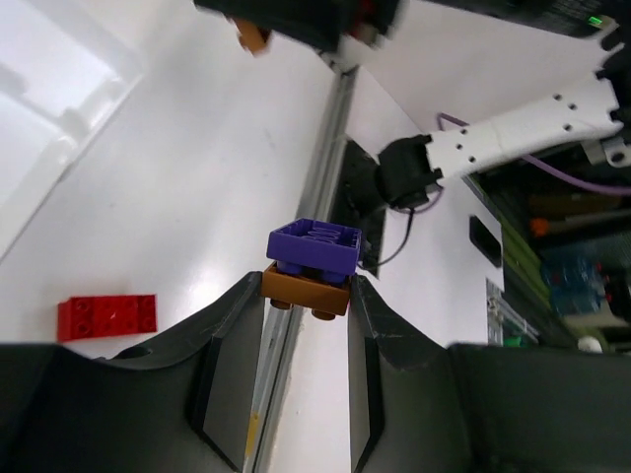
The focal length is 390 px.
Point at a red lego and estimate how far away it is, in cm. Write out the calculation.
Pixel: (93, 315)
Endpoints: (105, 295), (107, 336)
Span in pixels = √((107 − 105)² + (336 − 295)²) = 41 px
Physical span ≈ 3.0 cm
Distance = focal length × physical span / span in pixels = 390 × 3.0 / 41 = 28.5 cm
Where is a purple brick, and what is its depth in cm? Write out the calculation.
Pixel: (312, 243)
Endpoints: (268, 240), (358, 258)
Span in pixels = √((358 − 268)² + (258 − 240)²) = 92 px
Physical span ≈ 3.2 cm
Distance = focal length × physical span / span in pixels = 390 × 3.2 / 92 = 13.6 cm
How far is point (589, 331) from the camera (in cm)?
434.0
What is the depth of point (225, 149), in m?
0.457
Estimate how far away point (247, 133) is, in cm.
49.0
